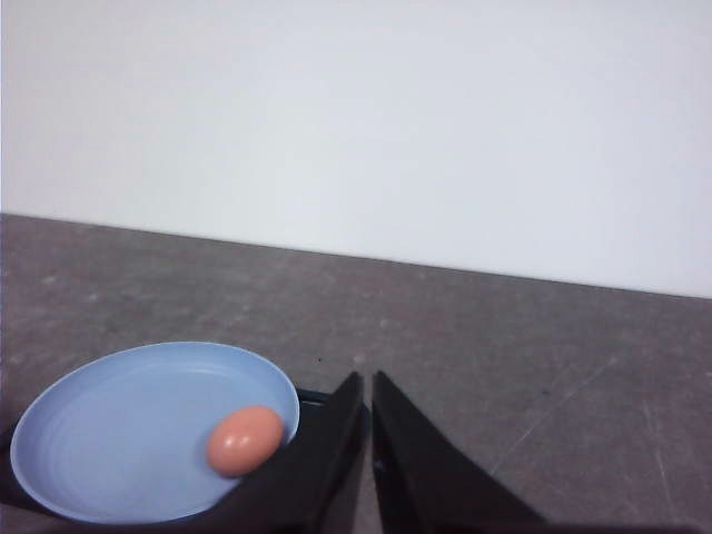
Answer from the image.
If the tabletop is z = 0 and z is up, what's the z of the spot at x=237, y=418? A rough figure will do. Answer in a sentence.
It's 46 mm up.
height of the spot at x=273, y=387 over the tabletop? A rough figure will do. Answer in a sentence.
It's 23 mm up.
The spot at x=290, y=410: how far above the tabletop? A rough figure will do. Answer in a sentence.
Its height is 27 mm.
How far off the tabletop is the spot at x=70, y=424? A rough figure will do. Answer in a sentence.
It's 16 mm up.
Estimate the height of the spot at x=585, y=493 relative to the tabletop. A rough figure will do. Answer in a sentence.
Its height is 0 mm.
